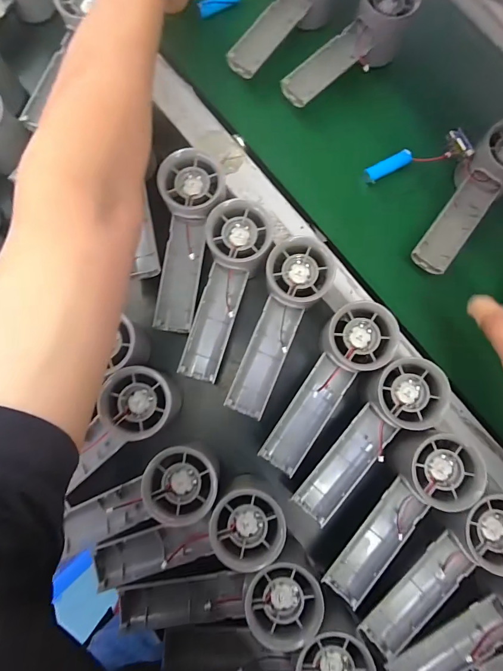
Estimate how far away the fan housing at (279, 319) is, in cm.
31.6
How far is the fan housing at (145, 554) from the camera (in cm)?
27.9
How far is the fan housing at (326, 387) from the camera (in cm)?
30.1
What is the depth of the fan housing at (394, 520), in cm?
27.8
